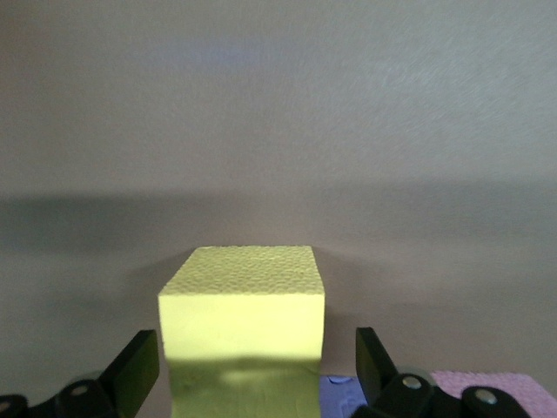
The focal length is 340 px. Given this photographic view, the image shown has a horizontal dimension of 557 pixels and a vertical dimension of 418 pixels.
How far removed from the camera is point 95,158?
6.69 inches

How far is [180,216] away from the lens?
0.175 metres

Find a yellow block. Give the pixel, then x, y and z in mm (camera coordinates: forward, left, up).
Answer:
[242, 312], at (120, 14, -36)

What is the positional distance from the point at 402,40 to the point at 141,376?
0.186m

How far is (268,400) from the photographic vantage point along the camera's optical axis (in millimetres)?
125

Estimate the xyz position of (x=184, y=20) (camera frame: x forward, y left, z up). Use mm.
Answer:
(158, 45, 90)

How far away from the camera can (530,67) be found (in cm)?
16.1

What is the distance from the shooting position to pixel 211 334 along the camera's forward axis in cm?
12.2

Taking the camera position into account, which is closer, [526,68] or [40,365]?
[526,68]

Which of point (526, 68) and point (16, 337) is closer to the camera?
point (526, 68)

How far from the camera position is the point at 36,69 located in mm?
163

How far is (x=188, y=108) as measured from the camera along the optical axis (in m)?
0.165

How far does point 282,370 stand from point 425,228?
10.3 centimetres

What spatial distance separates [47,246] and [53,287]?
23 mm

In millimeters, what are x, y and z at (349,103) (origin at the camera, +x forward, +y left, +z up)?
(164, -34, 52)

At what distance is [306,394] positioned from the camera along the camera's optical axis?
0.125 metres

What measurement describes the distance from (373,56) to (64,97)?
153 millimetres
